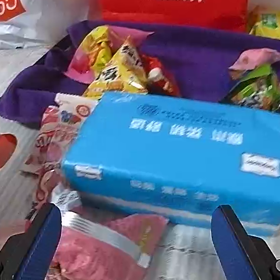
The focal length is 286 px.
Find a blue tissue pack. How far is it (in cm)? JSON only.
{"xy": [182, 159], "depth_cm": 17.9}
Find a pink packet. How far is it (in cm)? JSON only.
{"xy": [103, 252], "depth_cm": 15.4}
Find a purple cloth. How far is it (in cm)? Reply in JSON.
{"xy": [200, 48], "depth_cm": 39.9}
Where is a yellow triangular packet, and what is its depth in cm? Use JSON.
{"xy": [119, 74], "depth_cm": 26.0}
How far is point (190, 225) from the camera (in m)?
0.203
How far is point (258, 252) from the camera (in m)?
0.079
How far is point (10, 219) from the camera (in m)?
0.217
